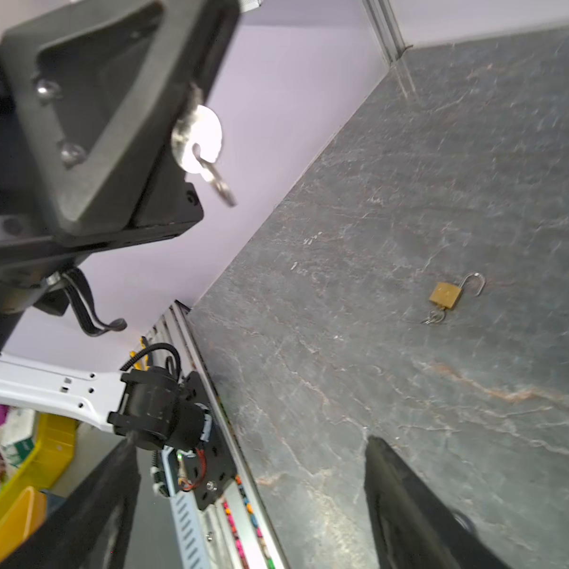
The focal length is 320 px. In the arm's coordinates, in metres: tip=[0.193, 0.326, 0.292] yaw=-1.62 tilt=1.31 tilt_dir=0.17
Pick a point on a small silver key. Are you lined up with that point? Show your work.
Small silver key: pixel (196, 139)
Where the gripper would land, going straight down: (469, 542)
Gap right in the picture ≈ 0.026 m (measured parallel to the ground, though from here the point appears left of the landing spot)
Gap up in the picture ≈ 0.064 m
Picture right, in the arm's axes = (cos(yaw), sin(yaw)) = (cos(-1.62), sin(-1.62)) = (-0.049, -0.999)
Picture up, in the arm's axes = (-sin(yaw), cos(yaw)) = (0.999, -0.049)
Move = gap right × picture right + gap up × picture up = 0.026 × (-0.049, -0.999) + 0.064 × (0.999, -0.049) = (0.063, -0.029) m
Goal = tip + move = (0.193, 0.326) + (0.063, -0.029) = (0.256, 0.297) m
Length of the move = √(0.063² + (-0.029)²) = 0.069 m
Lined up (within 0.02 m)? 0.069 ≥ 0.02, so no
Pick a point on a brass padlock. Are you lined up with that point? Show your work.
Brass padlock: pixel (446, 293)
Where the gripper would land, going straight down: (469, 542)
Gap right in the picture ≈ 0.068 m (measured parallel to the ground, though from here the point appears left of the landing spot)
Gap up in the picture ≈ 0.200 m
Picture right, in the arm's axes = (cos(yaw), sin(yaw)) = (cos(-1.62), sin(-1.62)) = (-0.049, -0.999)
Picture up, in the arm's axes = (-sin(yaw), cos(yaw)) = (0.999, -0.049)
Move = gap right × picture right + gap up × picture up = 0.068 × (-0.049, -0.999) + 0.200 × (0.999, -0.049) = (0.196, -0.078) m
Goal = tip + move = (0.193, 0.326) + (0.196, -0.078) = (0.389, 0.248) m
Length of the move = √(0.196² + (-0.078)²) = 0.211 m
Lined up (within 0.02 m)? 0.211 ≥ 0.02, so no
